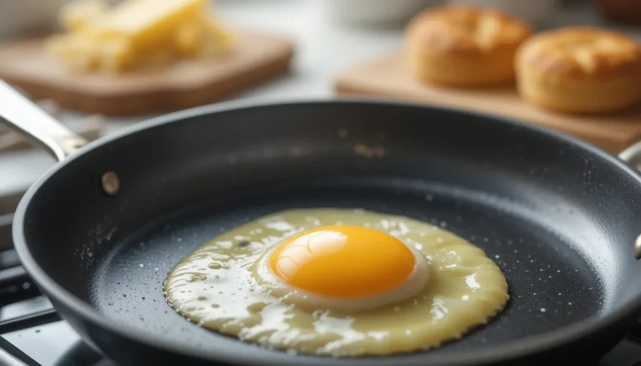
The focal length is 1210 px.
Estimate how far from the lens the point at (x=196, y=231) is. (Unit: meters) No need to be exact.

0.43

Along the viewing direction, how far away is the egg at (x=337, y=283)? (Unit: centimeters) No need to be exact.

37

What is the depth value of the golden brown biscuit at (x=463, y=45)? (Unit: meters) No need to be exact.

0.57

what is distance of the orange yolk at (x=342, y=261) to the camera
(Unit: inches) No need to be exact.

15

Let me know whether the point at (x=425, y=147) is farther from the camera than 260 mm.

Yes.

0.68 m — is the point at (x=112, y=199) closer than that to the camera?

Yes.

